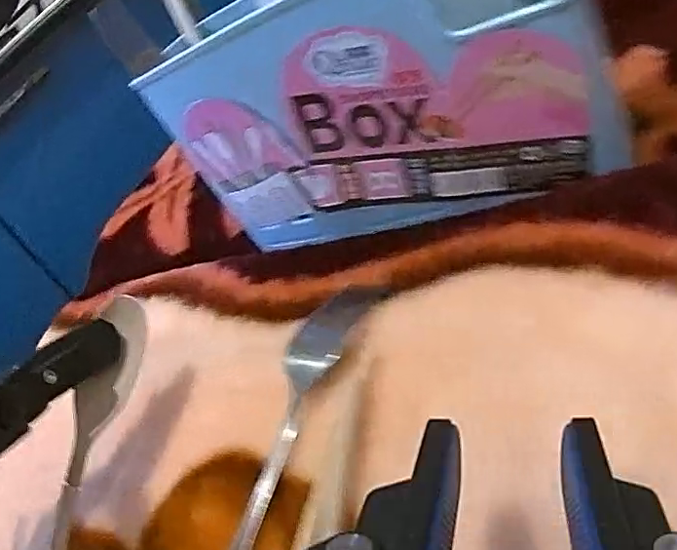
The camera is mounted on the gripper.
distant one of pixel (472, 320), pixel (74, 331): Pixel (74, 331).
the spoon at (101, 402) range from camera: 22 cm.
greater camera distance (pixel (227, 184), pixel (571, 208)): Pixel (227, 184).
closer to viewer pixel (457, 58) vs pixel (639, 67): Pixel (457, 58).
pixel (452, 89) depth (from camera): 20 cm.
